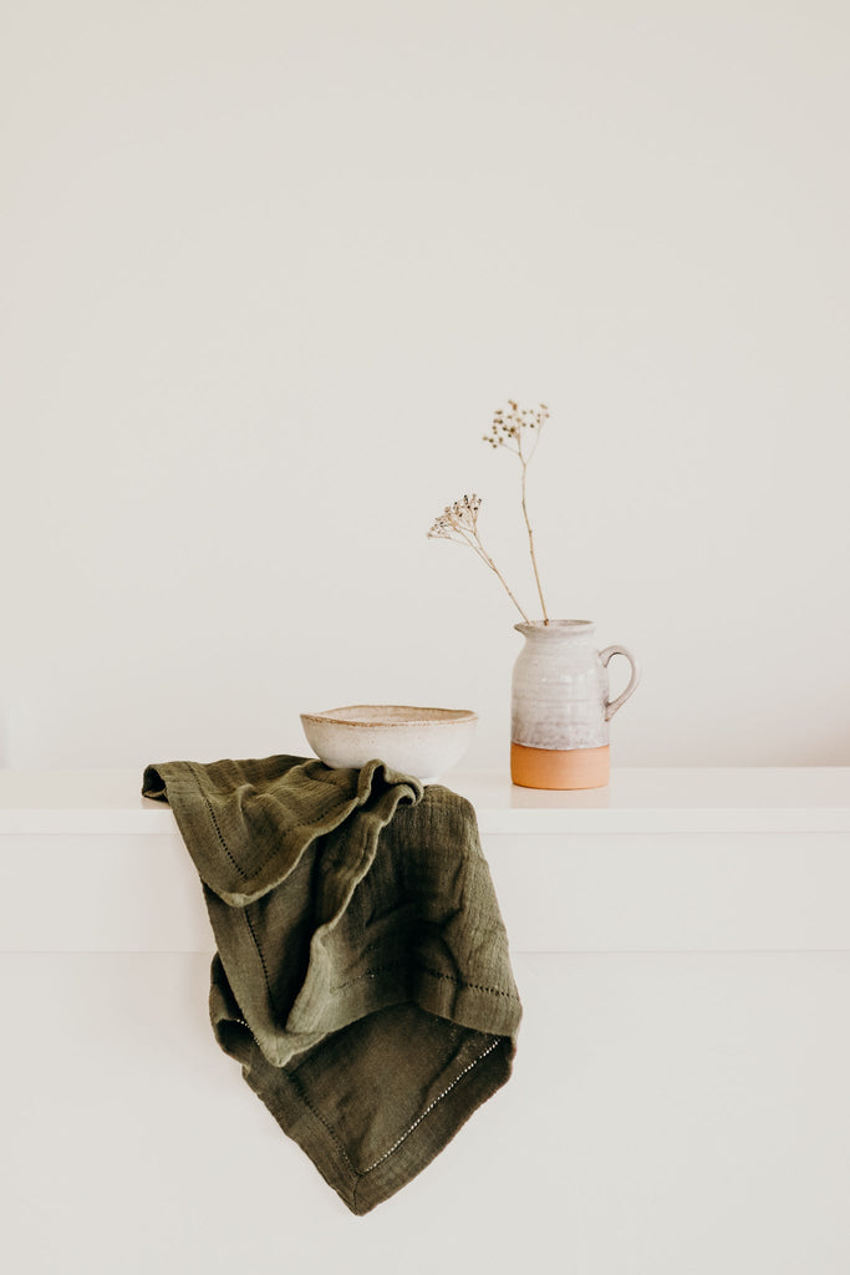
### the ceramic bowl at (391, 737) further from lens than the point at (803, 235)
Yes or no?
No

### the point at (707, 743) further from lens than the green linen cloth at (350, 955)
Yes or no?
Yes

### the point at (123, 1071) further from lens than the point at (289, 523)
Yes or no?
No

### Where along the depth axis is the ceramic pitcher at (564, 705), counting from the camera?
~1.4 m

